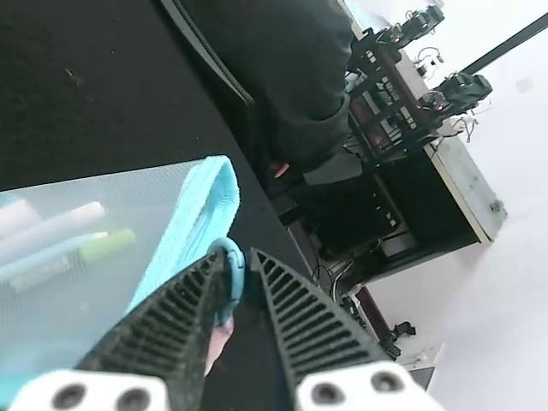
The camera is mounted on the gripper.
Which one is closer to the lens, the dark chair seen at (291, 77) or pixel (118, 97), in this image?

Pixel (118, 97)

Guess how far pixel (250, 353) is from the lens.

38.6 cm

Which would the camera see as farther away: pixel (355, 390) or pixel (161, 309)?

Pixel (161, 309)

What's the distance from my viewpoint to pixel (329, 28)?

57.0 cm

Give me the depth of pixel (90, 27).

44.9 cm

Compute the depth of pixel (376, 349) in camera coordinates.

8.9 cm

